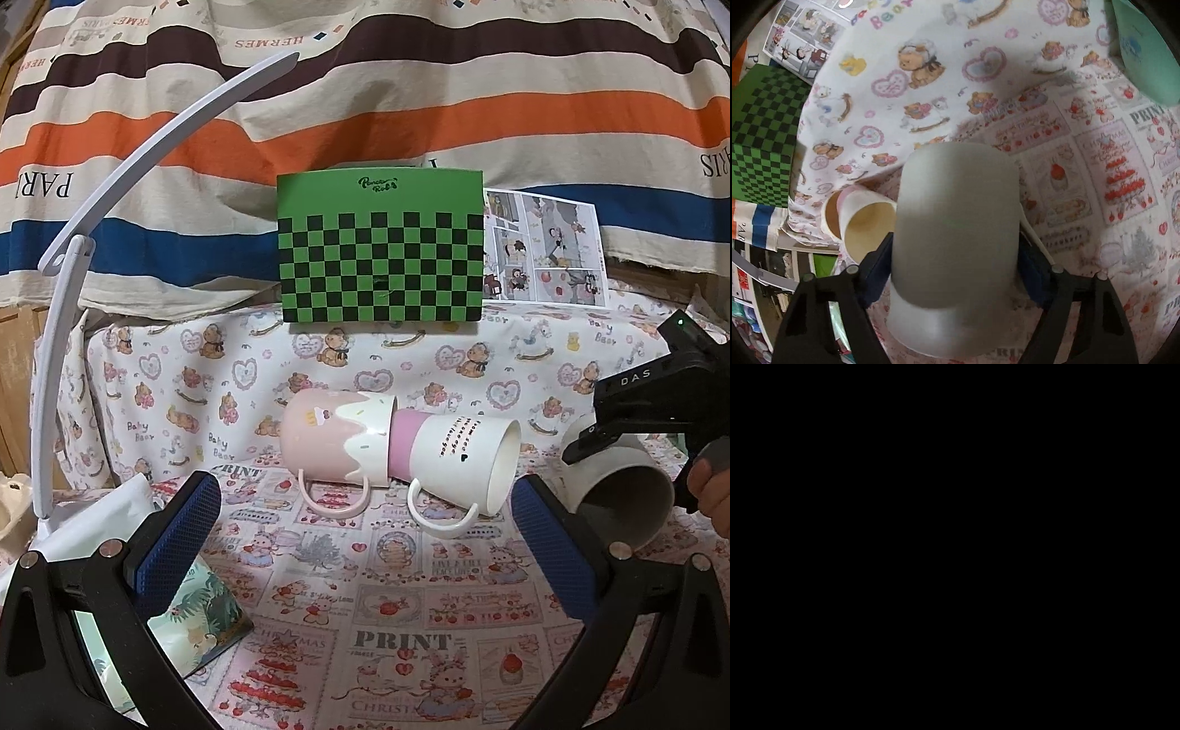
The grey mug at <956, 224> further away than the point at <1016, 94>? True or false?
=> False.
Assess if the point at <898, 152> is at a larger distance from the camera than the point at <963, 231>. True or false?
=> True.
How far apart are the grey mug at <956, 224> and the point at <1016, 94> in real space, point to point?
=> 13.9 centimeters.
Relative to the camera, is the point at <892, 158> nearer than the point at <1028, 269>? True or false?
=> False.
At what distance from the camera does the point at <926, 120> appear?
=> 15.4 centimeters.
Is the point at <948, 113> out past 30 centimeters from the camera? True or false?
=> False.
